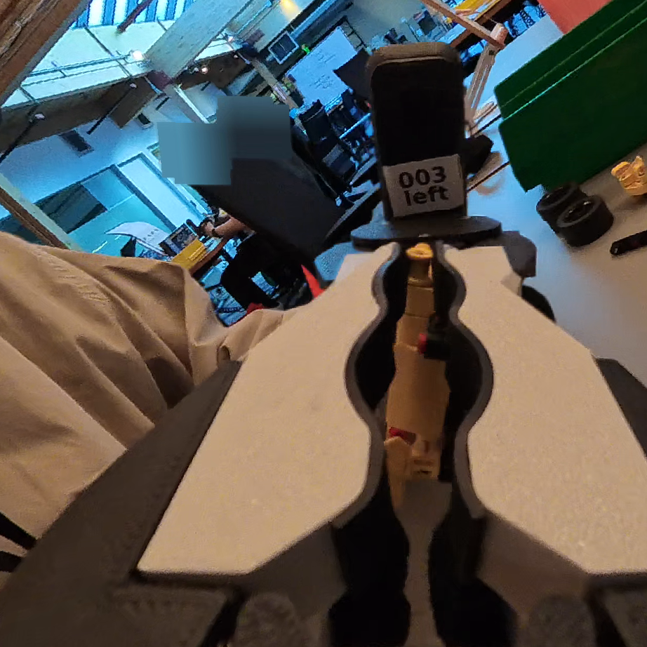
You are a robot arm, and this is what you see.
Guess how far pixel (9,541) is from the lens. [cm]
about 37.5 centimetres
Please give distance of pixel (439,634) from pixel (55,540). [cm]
about 24.6 centimetres
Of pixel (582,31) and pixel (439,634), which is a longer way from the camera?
pixel (582,31)
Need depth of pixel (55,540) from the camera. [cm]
about 7.5 centimetres
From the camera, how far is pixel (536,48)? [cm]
about 129.0 centimetres
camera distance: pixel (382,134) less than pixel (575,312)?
yes
